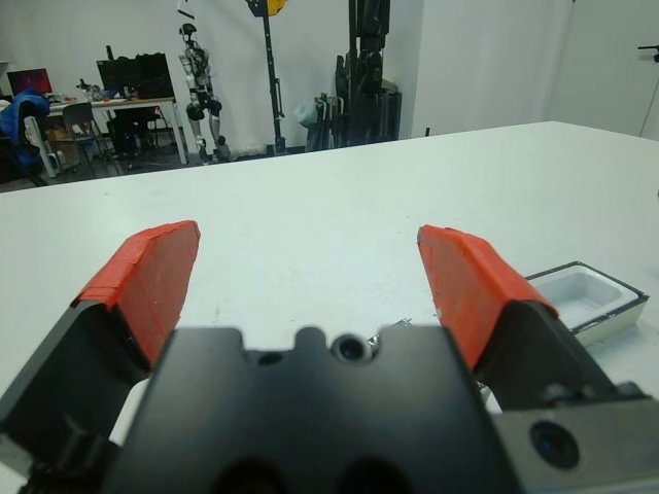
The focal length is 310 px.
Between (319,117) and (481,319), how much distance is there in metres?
1.557

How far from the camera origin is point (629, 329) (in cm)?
21.1

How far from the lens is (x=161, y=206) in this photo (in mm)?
378

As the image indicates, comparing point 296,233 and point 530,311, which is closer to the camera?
point 530,311

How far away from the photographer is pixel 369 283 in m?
0.257

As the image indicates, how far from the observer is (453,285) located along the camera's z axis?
0.320 feet

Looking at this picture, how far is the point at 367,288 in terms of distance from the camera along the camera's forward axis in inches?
9.90

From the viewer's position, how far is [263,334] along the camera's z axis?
206mm

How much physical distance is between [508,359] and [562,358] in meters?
0.016

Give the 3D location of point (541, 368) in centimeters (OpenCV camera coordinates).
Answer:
(5.0, 2.4, 6.6)

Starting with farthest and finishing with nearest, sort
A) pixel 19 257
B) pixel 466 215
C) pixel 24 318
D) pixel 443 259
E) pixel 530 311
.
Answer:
pixel 466 215, pixel 19 257, pixel 24 318, pixel 443 259, pixel 530 311

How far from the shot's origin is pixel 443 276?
0.104m

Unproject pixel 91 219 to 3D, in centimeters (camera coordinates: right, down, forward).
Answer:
(-24.5, -4.4, 34.6)

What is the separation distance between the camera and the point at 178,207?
37.5cm

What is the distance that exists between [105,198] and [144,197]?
0.050m

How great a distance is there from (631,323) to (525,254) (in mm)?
98

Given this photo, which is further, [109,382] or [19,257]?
[19,257]

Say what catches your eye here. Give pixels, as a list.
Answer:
- desk (94,102)
